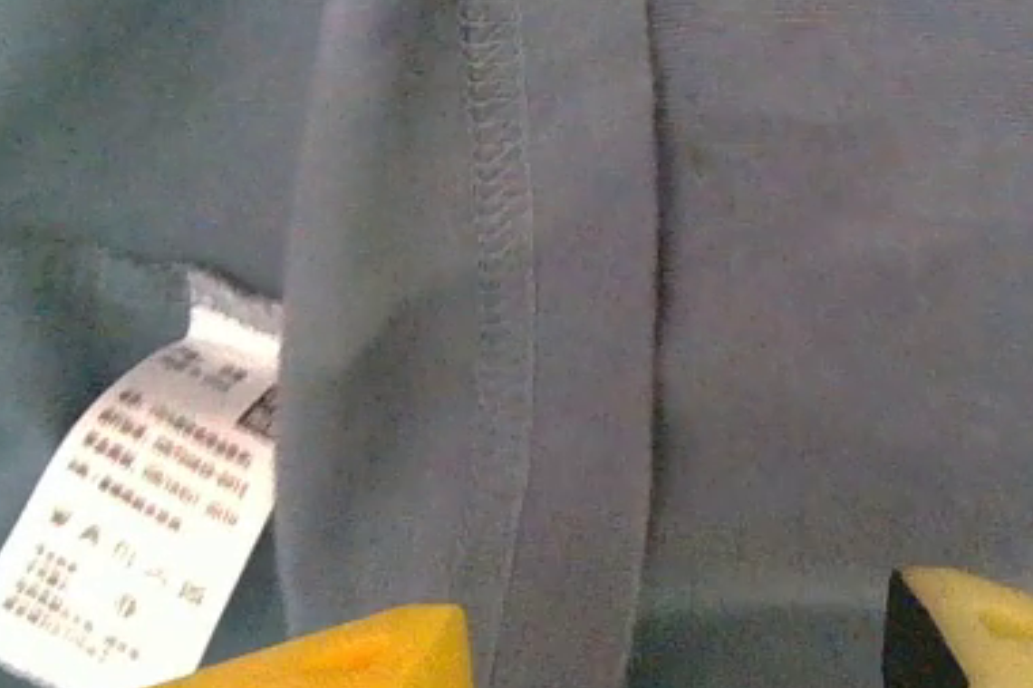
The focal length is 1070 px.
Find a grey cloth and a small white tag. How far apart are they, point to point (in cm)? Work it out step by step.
Grey cloth: at (920, 58), depth ≈ 12.8 cm
Small white tag: at (110, 583), depth ≈ 13.2 cm
Difference across the image ≈ 11.9 cm
Depth difference = 13.2 - 12.8 = 0.4 cm
Distance = √(difference across the image² + depth difference²) = √(11.9² + 0.4²) = 11.9 cm
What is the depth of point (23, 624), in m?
0.133
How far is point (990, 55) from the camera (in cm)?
12.7
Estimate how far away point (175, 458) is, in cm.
13.5
